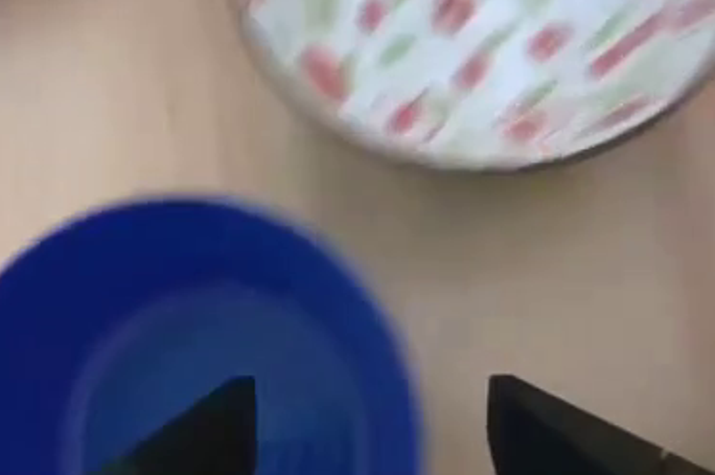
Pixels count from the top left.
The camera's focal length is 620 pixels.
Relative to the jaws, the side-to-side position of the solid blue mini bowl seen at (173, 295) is 5.5 centimetres left.
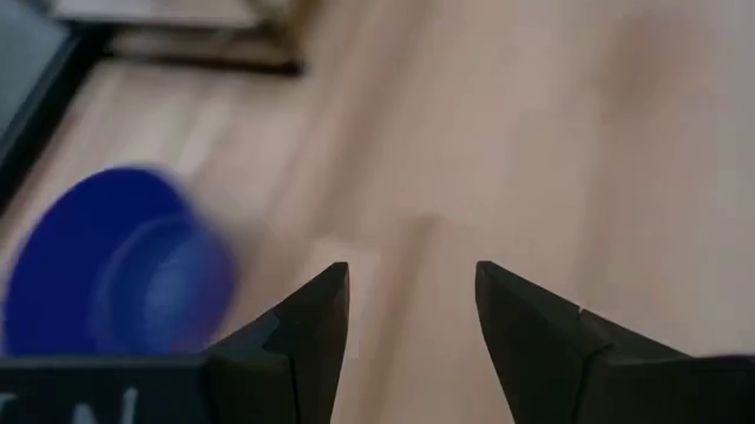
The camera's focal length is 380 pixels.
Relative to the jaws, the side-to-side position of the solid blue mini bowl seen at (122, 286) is 17.0 centimetres left.
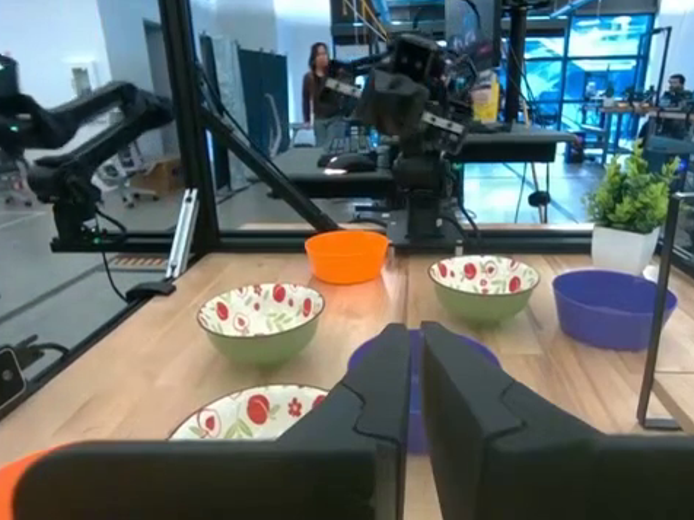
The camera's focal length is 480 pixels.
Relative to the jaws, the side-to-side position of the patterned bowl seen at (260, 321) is 12.5 centimetres left.
